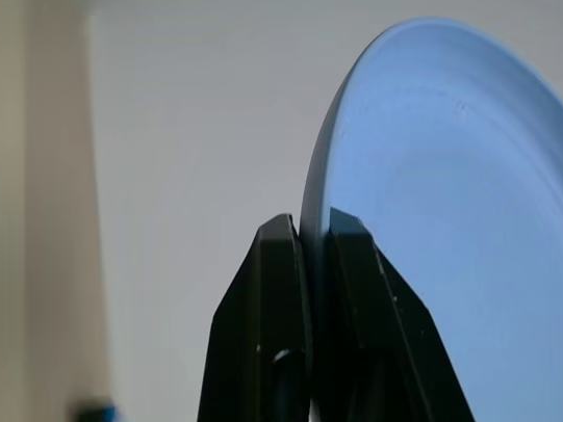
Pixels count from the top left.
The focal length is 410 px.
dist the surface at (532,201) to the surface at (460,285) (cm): 7.0
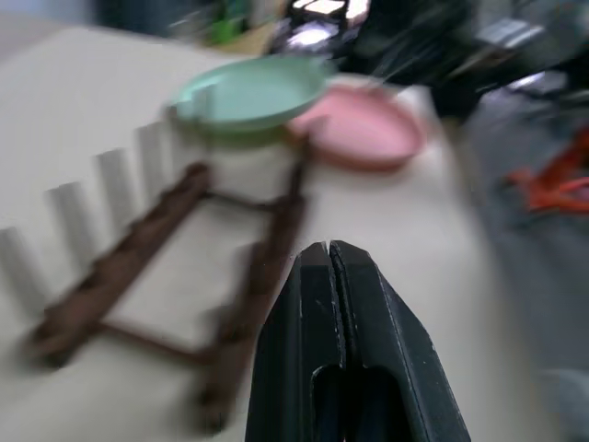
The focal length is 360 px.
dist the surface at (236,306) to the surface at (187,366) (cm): 5.1
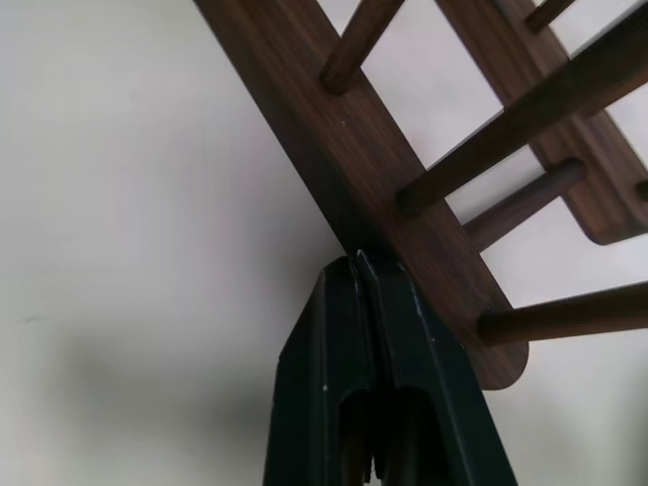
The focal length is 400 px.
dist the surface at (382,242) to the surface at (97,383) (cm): 7.0
